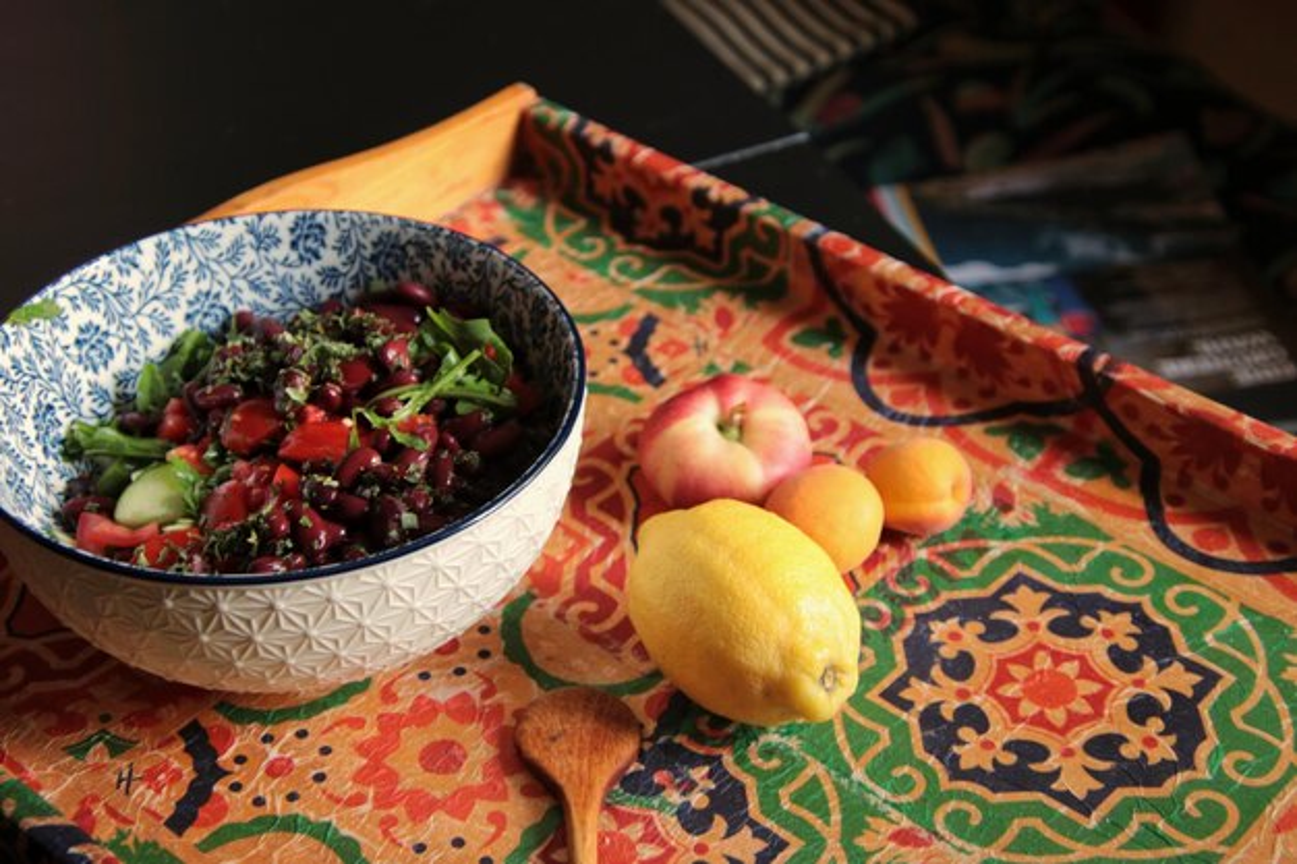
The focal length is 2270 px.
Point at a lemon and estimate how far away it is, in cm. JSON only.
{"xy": [744, 614], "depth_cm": 76.7}
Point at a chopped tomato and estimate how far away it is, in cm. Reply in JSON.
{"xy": [108, 533], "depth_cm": 79.6}
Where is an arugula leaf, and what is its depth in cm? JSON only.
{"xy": [110, 444], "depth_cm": 83.6}
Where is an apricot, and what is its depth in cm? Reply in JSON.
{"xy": [831, 510], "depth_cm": 83.9}
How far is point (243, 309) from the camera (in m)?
0.897
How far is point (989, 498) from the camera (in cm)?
88.5
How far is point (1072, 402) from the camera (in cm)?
90.5
